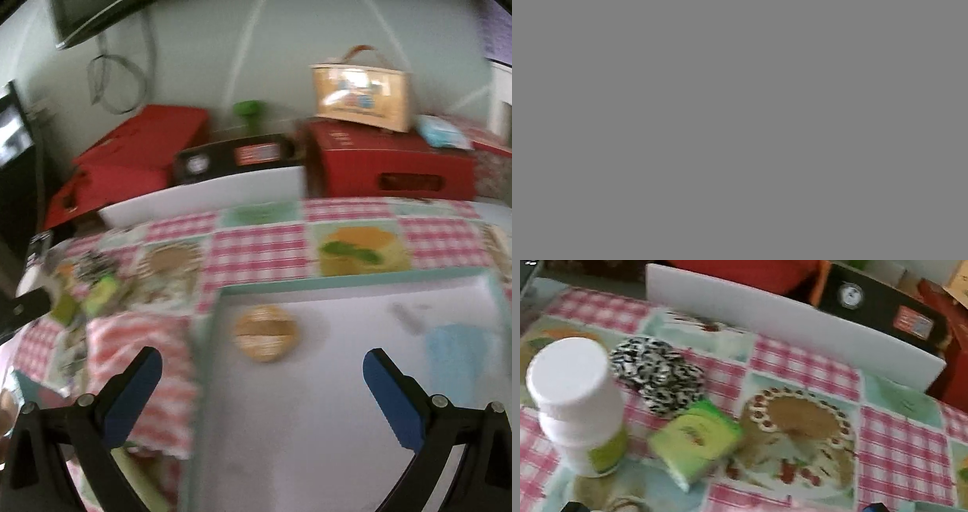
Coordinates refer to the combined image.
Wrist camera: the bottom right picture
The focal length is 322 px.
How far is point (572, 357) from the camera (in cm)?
16.6
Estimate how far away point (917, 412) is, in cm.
32.0
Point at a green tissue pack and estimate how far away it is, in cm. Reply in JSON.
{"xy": [696, 442], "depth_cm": 23.6}
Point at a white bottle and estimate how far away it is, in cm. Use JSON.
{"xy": [578, 406], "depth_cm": 15.6}
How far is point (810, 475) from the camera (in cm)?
25.8
